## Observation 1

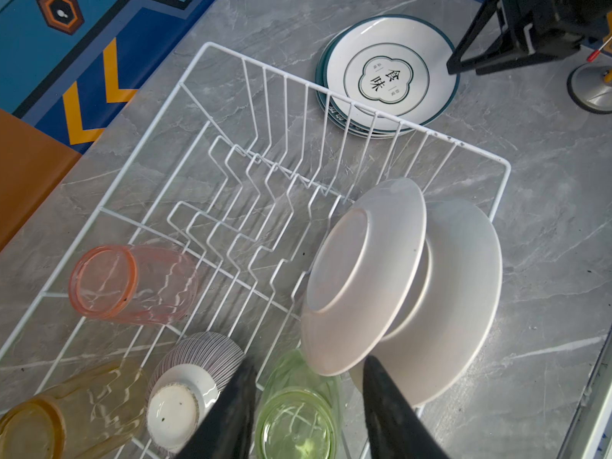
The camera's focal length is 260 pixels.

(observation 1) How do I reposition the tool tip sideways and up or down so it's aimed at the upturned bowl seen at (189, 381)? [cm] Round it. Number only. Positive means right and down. (-11, +14)
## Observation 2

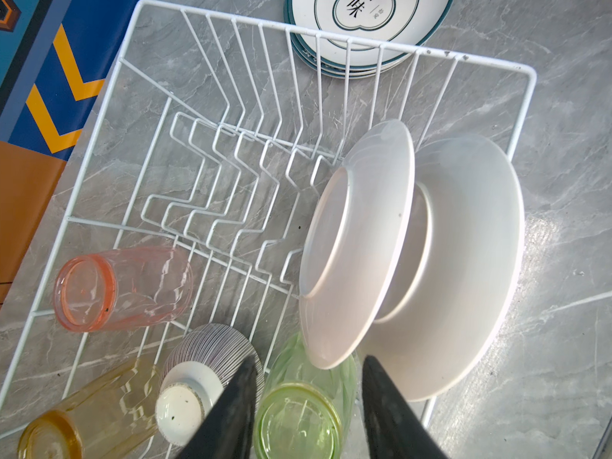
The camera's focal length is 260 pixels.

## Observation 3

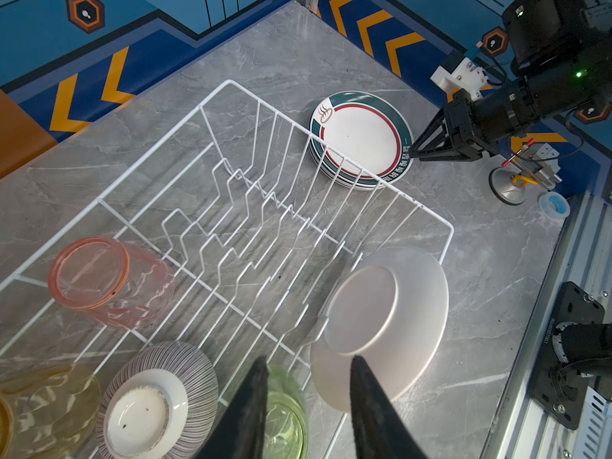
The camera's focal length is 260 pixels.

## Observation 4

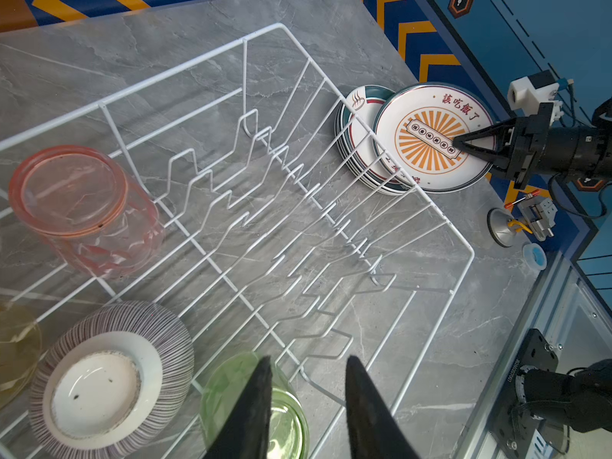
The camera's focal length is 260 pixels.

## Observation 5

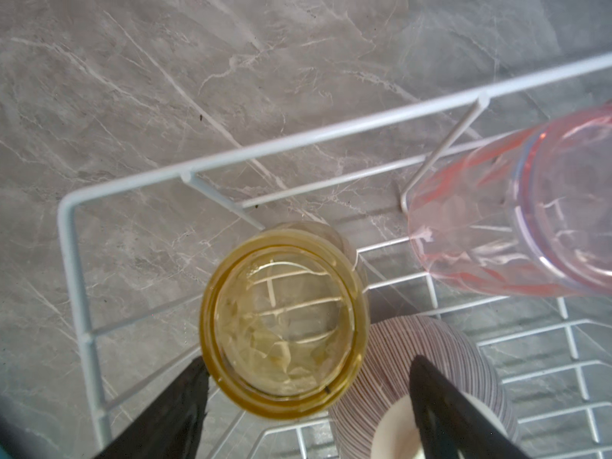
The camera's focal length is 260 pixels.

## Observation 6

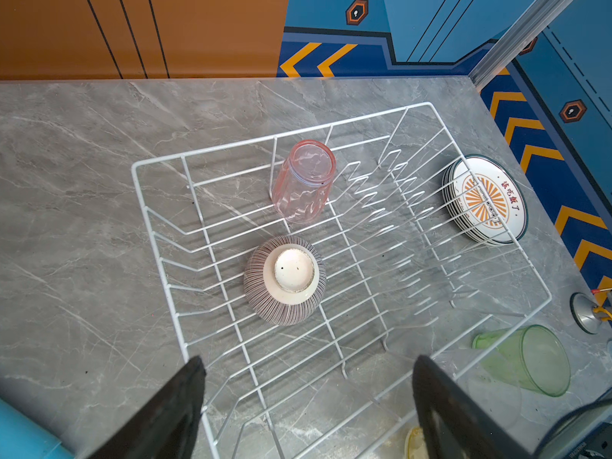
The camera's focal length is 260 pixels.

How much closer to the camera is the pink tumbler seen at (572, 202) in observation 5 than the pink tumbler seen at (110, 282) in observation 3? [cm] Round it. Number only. 14
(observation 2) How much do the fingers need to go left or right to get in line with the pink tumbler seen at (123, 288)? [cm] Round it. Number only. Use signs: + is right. -16
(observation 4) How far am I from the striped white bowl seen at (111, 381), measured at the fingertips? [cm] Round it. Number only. 17
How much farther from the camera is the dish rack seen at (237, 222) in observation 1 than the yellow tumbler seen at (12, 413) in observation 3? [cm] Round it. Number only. 16
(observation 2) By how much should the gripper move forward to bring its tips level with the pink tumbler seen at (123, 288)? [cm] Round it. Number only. 12
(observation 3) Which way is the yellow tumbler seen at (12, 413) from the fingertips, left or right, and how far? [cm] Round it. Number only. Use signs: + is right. -22
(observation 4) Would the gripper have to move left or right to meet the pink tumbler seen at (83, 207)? left
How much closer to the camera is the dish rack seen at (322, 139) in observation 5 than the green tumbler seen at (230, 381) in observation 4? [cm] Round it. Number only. 12
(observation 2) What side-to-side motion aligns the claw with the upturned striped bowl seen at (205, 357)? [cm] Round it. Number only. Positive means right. -10
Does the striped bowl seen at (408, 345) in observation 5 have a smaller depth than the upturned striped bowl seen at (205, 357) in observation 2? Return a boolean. True
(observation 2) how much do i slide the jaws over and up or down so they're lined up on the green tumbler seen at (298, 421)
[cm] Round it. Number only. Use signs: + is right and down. (-1, +10)
